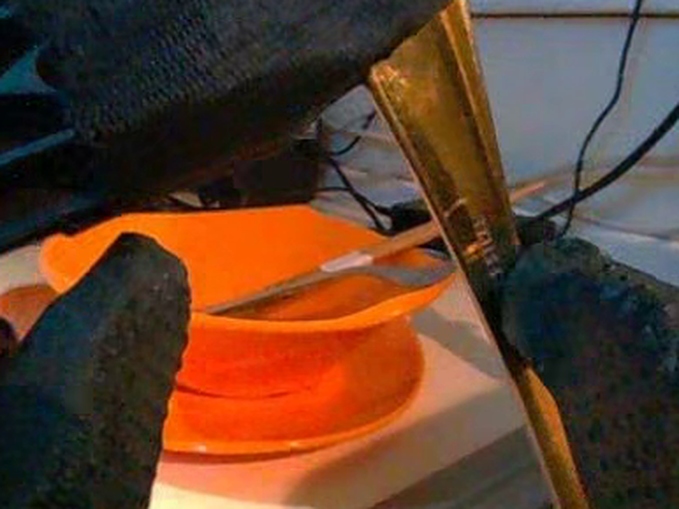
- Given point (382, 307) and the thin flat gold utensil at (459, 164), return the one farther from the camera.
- Point (382, 307)
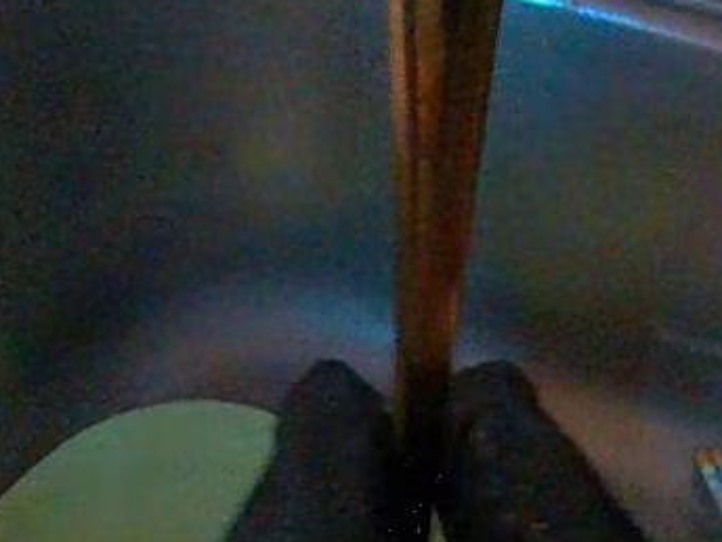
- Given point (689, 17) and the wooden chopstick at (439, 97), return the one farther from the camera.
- Point (689, 17)
